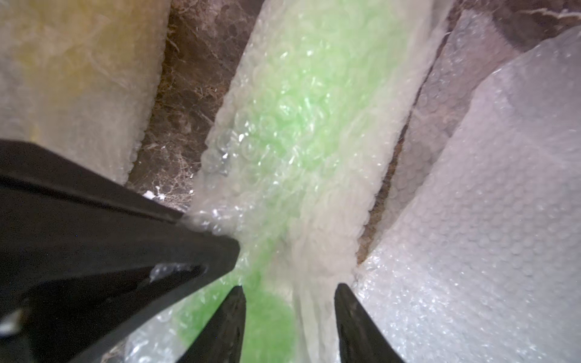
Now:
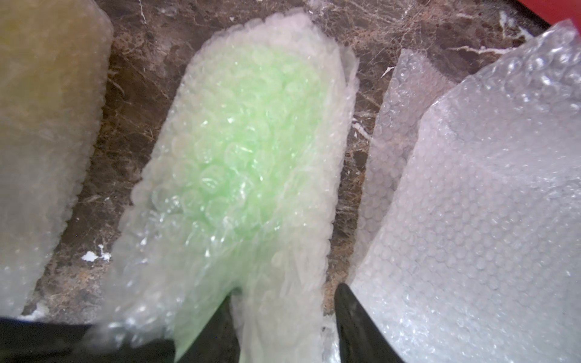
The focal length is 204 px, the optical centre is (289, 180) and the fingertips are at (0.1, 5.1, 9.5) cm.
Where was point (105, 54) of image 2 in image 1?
[166, 12]
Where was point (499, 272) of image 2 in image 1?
[537, 260]
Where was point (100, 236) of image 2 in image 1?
[157, 179]
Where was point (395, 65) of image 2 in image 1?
[452, 29]
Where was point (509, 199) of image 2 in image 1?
[564, 186]
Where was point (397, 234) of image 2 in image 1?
[430, 206]
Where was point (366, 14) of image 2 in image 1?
out of view
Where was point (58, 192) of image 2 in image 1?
[128, 135]
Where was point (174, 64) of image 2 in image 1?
[223, 24]
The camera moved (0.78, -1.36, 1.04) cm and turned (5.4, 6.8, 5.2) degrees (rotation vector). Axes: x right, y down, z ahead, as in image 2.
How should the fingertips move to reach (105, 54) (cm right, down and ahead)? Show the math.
Match in image 1: (166, 12)
Lens distortion: small
Corrected for the turn = (166, 12) rotated by (-5.4, -6.8, -5.2) degrees = (126, 42)
Disparity in x = 126 - 105 = 21 px
Pixels from centre = 126 - 289 = -163 px
Depth = (focal length × move right - pixels from centre × move ahead) / disparity = (204 × 0.78 - (-163) × 1.04) / 21 = (159.12 - (-169.52)) / 21 = 328.64 / 21 = 15.6 cm
Right of the camera ≈ -14.1 cm
Down from the camera ≈ -9.0 cm
From the fingertips = (right, down, depth) - fingertips = (-14.1, -9.0, 15.6) - (0.1, 5.1, 9.5) = (-14.2, -14.1, 6.1) cm
Is that point where the fingertips would close? no
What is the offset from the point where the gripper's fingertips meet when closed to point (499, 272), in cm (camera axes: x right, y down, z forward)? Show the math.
Match in image 1: (537, 260)
Lens distortion: small
Corrected for the turn = (537, 260) rotated by (-5.4, -6.8, -5.2) degrees = (497, 251)
Disparity in y = 251 - 272 = -21 px
Pixels from centre = 251 - 180 = 71 px
Depth = (focal length × move down - pixels from centre × move ahead) / disparity = (204 × (-1.36) - 71 × 1.04) / (-21) = (-277.44 - 73.84) / (-21) = -351.28 / (-21) = 16.7 cm
Right of the camera ≈ 17.3 cm
Down from the camera ≈ 7.1 cm
From the fingertips = (right, down, depth) - fingertips = (17.3, 7.1, 16.7) - (0.1, 5.1, 9.5) = (17.2, 2.0, 7.2) cm
Is that point where the fingertips would close? no
